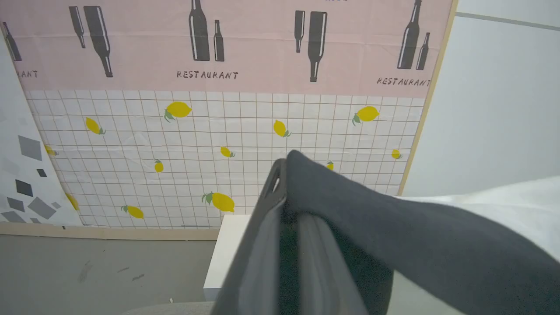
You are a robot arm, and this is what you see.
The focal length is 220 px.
Prompt: What's farther from the viewpoint: the point at 216,228 or the pink bottle poster seen at 262,43? Answer in a sentence.
Response: The point at 216,228 sits farther back.

Prompt: What's the camera depth reading for the point at 109,49 in cm? Roughly is fine. Tell me briefly.
Response: Close to 57 centimetres.

Prompt: If you measured straight from the lemon-patterned grid sheet seen at 218,145 to the pink bottle poster seen at 262,43 with a ruler, what would you get in cm? Roughly is fine. Answer in a sentence.
Response: I get 34 centimetres.

Prompt: 50 centimetres: is the lemon-patterned grid sheet seen at 218,145 farther than that from the camera?
Response: Yes

Prompt: Would the point at 265,141 be more than 40 centimetres from the camera in this shot?
Response: Yes

